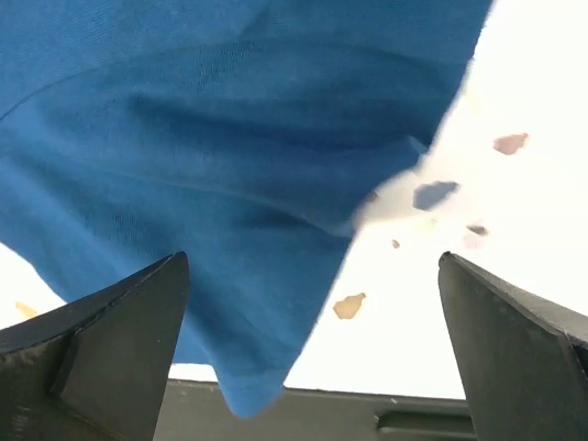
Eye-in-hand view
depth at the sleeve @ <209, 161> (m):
0.145
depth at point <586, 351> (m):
0.066
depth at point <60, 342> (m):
0.079
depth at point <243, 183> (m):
0.148
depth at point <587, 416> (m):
0.066
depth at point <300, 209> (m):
0.152
